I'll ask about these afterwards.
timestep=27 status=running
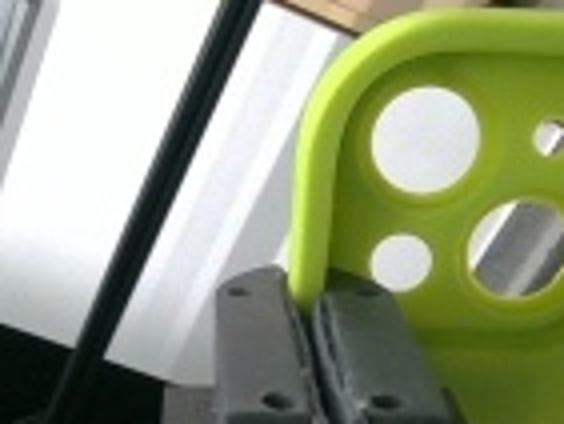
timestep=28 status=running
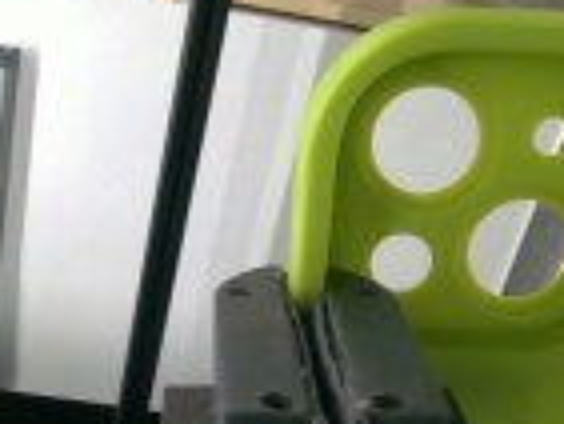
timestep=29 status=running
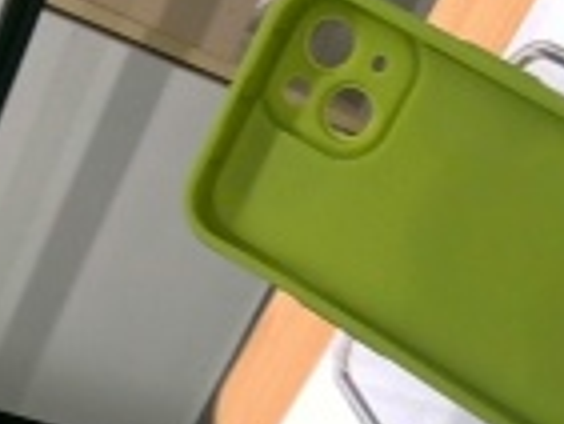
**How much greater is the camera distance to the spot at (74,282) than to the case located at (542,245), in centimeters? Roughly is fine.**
123 centimetres.

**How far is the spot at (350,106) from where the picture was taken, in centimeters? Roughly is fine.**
23 centimetres.

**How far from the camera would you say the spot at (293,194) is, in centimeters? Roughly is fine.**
24 centimetres.

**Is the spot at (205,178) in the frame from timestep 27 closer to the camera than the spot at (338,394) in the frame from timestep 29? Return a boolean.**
False

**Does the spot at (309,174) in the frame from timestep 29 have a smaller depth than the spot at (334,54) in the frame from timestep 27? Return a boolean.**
True

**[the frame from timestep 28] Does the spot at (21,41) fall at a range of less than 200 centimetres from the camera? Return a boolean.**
True

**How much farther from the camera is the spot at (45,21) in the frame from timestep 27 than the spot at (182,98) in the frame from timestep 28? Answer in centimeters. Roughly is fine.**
28 centimetres.

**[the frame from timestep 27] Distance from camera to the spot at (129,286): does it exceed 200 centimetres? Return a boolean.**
False

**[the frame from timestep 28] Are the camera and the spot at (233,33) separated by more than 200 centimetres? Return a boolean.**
False

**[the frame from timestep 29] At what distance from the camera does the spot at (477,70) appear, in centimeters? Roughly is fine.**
21 centimetres.

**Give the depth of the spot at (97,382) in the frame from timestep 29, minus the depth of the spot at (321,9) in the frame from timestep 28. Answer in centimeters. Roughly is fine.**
26 centimetres.

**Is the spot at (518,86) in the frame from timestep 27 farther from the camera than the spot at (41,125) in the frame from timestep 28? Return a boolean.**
False

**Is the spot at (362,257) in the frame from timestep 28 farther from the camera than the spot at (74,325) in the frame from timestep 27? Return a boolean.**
False

